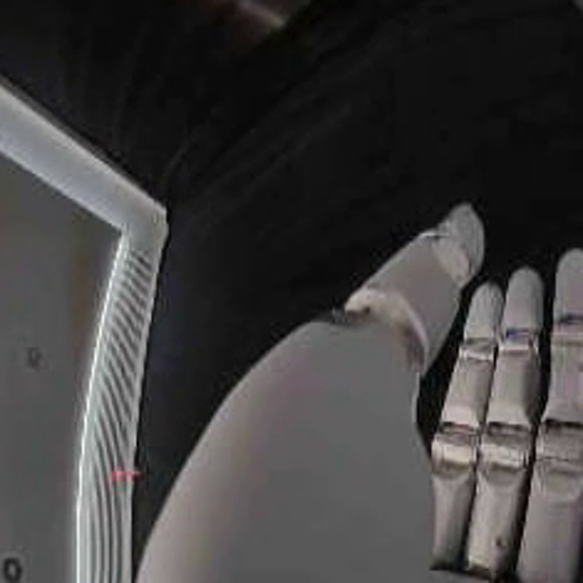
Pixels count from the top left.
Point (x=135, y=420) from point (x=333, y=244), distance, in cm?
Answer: Approximately 125 centimeters.
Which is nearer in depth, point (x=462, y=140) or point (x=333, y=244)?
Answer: Point (x=462, y=140).
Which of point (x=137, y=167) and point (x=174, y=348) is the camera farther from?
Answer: Point (x=137, y=167).
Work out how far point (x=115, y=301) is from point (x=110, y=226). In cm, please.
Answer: Approximately 31 centimeters.
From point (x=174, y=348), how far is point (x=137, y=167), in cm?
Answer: Approximately 87 centimeters.
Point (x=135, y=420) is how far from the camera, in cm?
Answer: Approximately 157 centimeters.
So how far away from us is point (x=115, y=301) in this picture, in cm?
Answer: Approximately 165 centimeters.
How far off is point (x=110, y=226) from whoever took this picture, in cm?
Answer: Approximately 171 centimeters.
